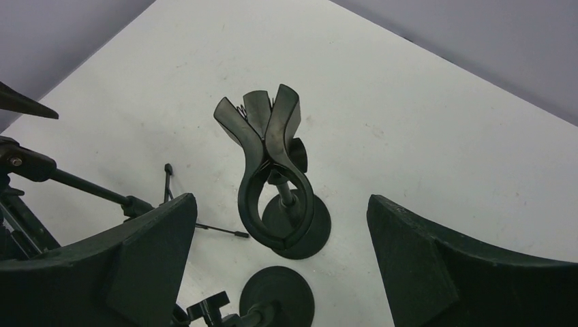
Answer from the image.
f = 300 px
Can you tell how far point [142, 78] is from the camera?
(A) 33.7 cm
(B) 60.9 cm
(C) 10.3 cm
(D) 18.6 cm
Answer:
B
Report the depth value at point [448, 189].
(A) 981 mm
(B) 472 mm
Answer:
B
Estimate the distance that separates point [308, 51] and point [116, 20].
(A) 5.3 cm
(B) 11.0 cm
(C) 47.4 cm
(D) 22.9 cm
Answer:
C
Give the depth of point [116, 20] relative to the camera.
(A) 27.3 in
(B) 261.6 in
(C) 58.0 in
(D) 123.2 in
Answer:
A
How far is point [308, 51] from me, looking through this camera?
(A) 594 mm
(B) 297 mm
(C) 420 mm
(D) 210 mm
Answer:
A
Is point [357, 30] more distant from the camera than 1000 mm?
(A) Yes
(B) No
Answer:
B
